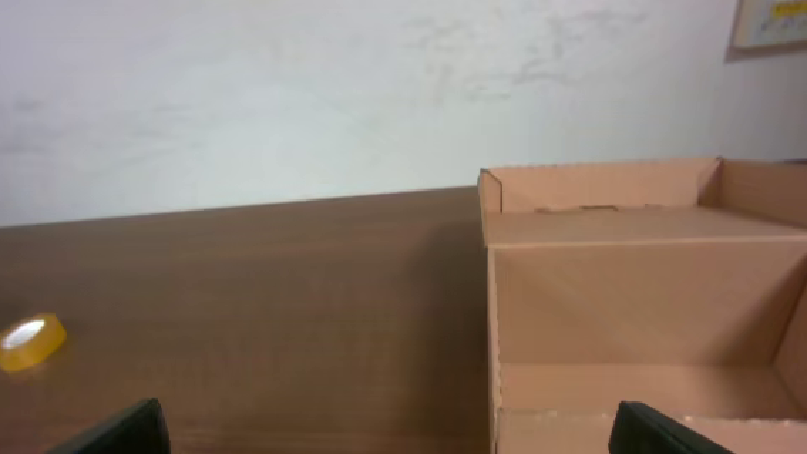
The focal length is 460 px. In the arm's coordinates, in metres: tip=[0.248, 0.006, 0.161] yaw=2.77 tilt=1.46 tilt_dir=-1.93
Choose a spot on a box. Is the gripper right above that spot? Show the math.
Box: at (671, 266)
Going straight down, the gripper lands: below the picture
Gap right in the picture ≈ 0.160 m
Gap up in the picture ≈ 0.175 m
Picture right, in the arm's axes = (cos(yaw), sin(yaw)) = (cos(2.77), sin(2.77)) = (-0.932, 0.363)
Picture up, in the arm's axes = (-sin(yaw), cos(yaw)) = (-0.363, -0.932)
Move = gap right * picture right + gap up * picture up = 0.160 * (-0.932, 0.363) + 0.175 * (-0.363, -0.932) = (-0.213, -0.105) m
Target = tip + move = (0.248, 0.006) + (-0.213, -0.105) = (0.035, -0.099) m
Length of the move = sqrt((-0.213)^2 + (-0.105)^2) = 0.237 m
Lined up (within 0.02 m)? 0.237 >= 0.02, so no
